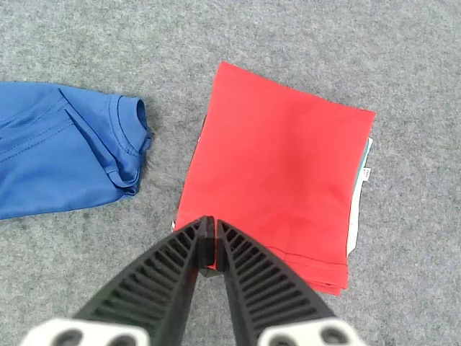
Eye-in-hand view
Q1. the depth at the small white tag at 366,174?
A1. about 34.6 cm

Q2. Grasp planning: width of the collar at 133,119?
A2. about 3.0 cm

Q3. Tell me the distance from the viewpoint to the red shirt at 281,166.
A3. about 28.4 cm

Q4. Looking at this picture, how long is the collar at 133,119?
A4. about 5.4 cm

